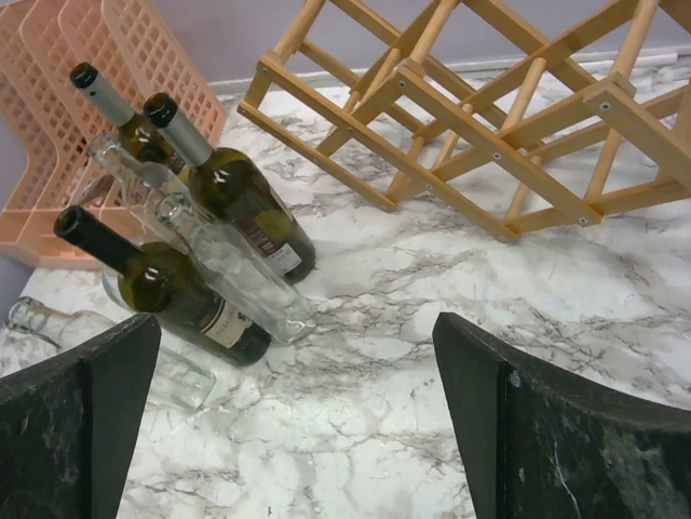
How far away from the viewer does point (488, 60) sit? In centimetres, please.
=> Its depth is about 69.3 centimetres.
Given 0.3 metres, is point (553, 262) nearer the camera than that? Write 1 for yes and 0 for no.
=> 0
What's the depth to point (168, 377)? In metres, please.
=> Point (168, 377) sits about 0.590 metres away.
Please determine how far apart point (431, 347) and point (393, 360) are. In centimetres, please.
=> Roughly 4.4 centimetres in a straight line.
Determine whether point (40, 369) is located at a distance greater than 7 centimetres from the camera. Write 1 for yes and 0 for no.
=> 1
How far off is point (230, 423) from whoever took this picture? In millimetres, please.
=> 545 millimetres or so.
